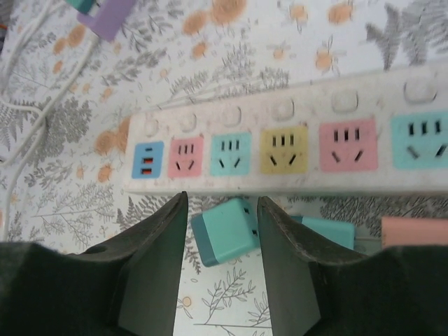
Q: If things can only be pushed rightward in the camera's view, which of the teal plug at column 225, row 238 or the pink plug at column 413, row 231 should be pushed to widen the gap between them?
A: the pink plug
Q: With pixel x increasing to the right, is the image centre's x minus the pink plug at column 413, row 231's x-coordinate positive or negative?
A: negative
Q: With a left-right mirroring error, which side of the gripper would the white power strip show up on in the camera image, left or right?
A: left
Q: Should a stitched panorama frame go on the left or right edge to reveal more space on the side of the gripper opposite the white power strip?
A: left
